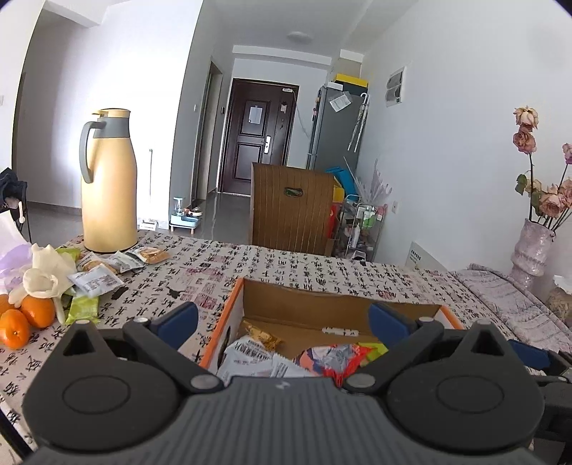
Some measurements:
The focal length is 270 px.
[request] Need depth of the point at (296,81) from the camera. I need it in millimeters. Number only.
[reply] 4092
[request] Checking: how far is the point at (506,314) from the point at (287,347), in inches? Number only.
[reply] 21.6
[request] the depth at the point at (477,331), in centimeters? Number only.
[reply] 7.2
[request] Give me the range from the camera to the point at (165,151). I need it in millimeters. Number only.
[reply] 2403
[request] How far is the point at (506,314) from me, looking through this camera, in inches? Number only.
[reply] 18.1
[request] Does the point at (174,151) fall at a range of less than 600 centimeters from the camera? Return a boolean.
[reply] True
